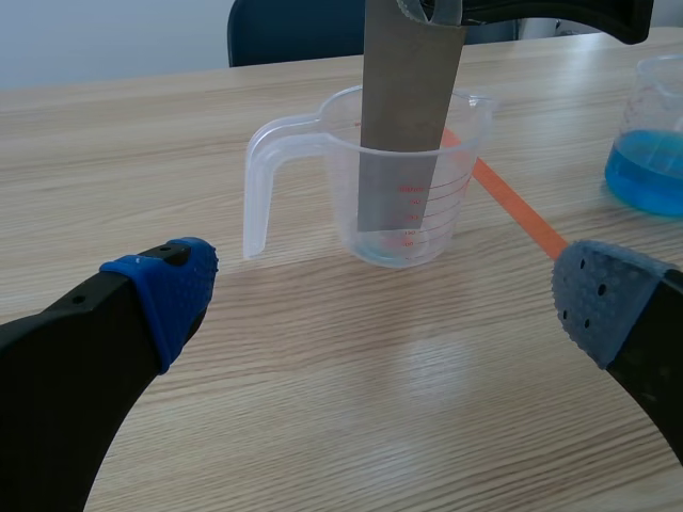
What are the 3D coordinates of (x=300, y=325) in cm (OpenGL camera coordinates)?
(-2.4, -3.4, -22.8)

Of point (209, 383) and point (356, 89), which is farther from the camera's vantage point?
point (356, 89)

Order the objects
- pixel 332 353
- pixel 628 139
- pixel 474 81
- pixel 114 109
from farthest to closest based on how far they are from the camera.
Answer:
pixel 474 81 → pixel 114 109 → pixel 628 139 → pixel 332 353

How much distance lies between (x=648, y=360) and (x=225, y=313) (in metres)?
0.199

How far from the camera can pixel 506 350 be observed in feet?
0.708

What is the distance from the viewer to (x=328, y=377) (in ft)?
0.672

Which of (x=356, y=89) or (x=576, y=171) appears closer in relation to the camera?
(x=356, y=89)

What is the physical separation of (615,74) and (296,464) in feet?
1.949

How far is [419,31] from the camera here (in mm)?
172

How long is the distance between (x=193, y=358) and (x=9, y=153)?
0.313 metres

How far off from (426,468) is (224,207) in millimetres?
224

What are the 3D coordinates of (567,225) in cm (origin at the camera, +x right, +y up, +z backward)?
(15.6, 2.7, -29.3)

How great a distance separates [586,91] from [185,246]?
0.530 meters

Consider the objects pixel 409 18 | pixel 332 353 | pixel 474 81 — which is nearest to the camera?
pixel 409 18

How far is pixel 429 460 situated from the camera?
17.5 centimetres

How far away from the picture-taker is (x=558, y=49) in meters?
0.595

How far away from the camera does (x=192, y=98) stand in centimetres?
46.4

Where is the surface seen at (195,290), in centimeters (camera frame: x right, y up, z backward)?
(-3.8, -0.7, -10.6)

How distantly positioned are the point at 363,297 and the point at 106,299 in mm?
177

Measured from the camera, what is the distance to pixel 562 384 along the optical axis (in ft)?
0.659

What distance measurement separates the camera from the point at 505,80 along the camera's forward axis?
503 millimetres

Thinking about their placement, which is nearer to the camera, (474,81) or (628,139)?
(628,139)

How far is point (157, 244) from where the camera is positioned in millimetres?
280
